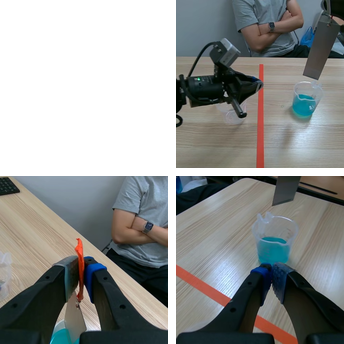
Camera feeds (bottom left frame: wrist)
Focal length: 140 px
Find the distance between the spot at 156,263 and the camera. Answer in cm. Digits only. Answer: 79.8
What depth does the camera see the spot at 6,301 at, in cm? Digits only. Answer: 40.0
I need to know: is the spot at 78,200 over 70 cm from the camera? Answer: Yes.
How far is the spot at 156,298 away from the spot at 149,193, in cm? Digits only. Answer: 55.1
